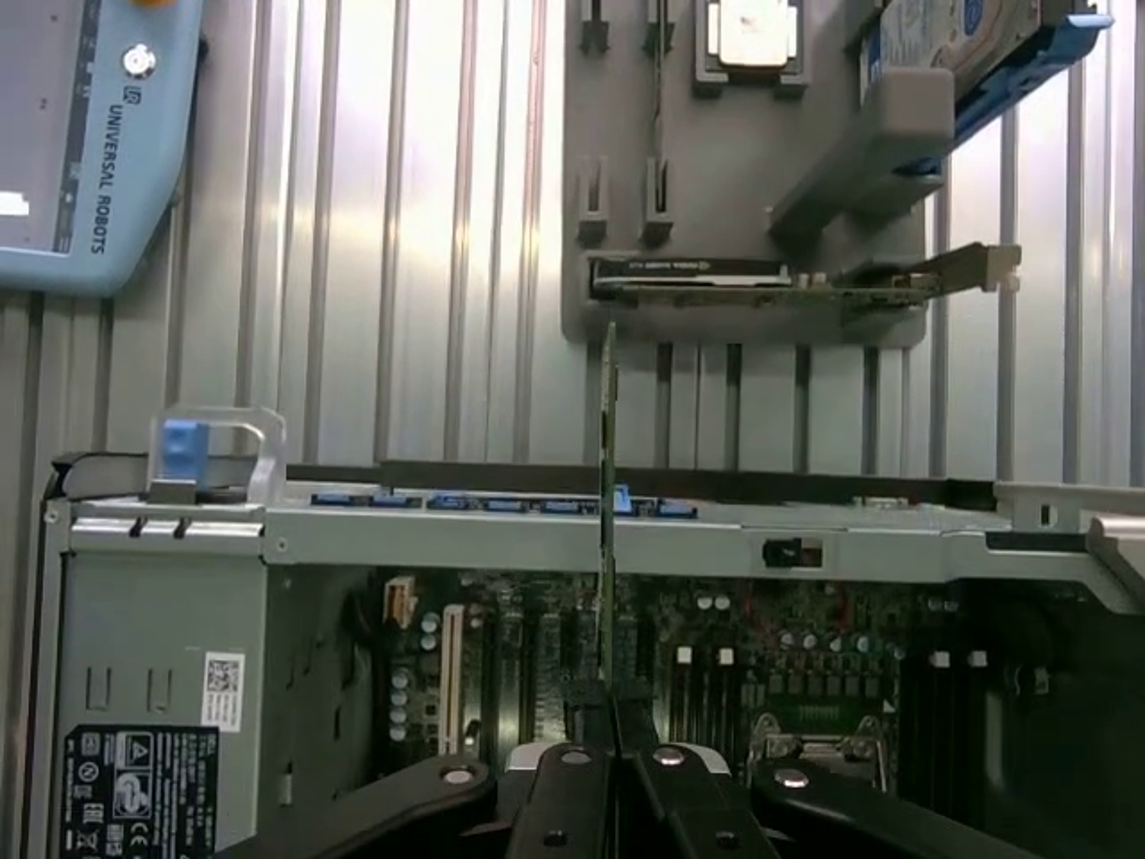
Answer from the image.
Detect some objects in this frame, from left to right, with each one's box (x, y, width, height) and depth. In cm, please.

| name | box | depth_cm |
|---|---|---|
| green motherboard | [372, 571, 589, 218] | 37.4 |
| hard drive | [859, 0, 254, 143] | 27.4 |

